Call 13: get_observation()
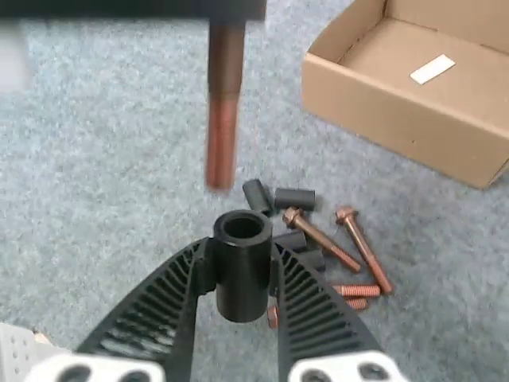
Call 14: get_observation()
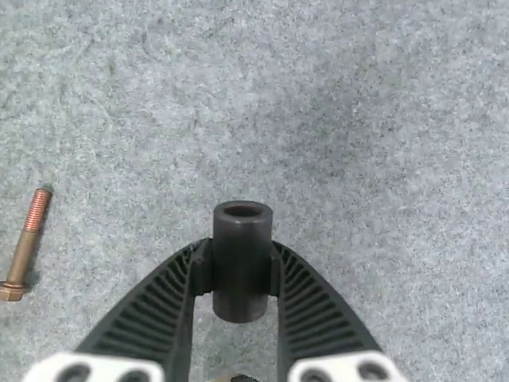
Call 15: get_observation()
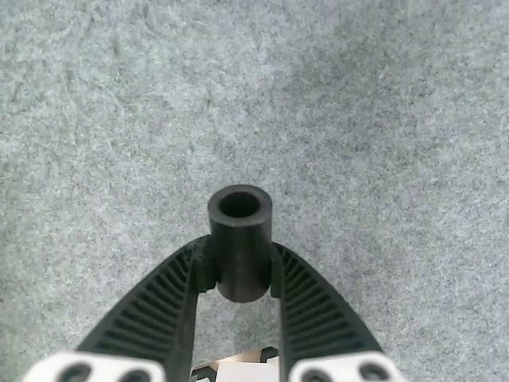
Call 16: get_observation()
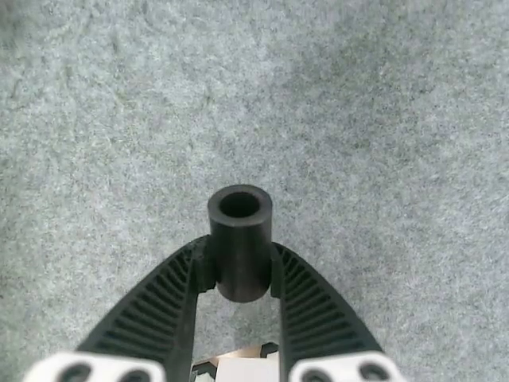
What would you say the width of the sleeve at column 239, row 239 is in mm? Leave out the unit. 20
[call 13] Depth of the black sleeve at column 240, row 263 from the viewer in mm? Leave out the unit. 119
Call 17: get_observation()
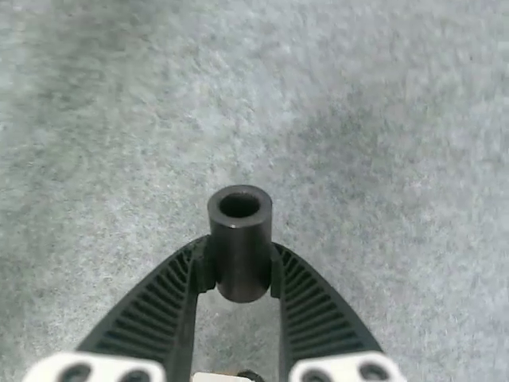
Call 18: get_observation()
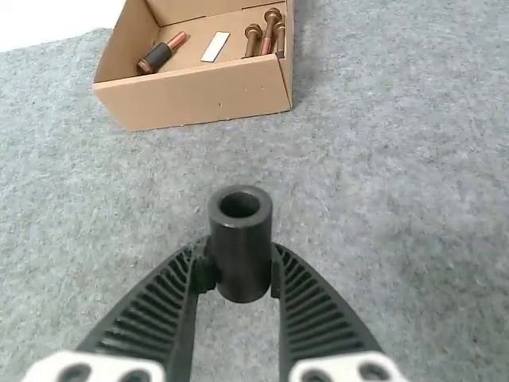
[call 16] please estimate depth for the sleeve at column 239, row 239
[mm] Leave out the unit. 112
